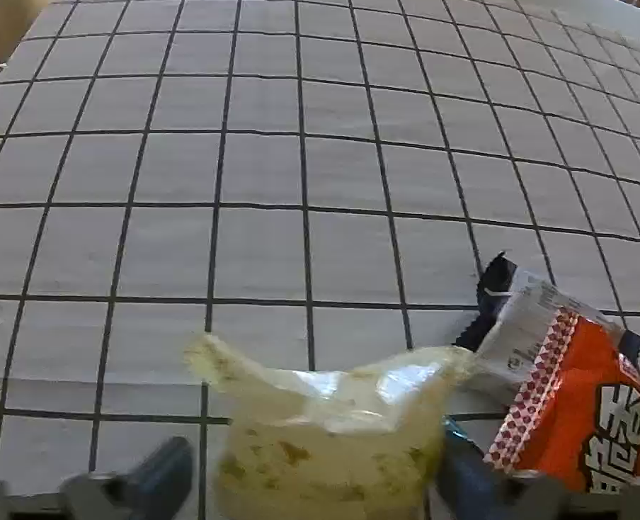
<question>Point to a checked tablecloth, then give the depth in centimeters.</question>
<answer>(248,147), 24.8 cm</answer>
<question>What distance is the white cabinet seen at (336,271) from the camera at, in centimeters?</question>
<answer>can't see any white cabinet</answer>
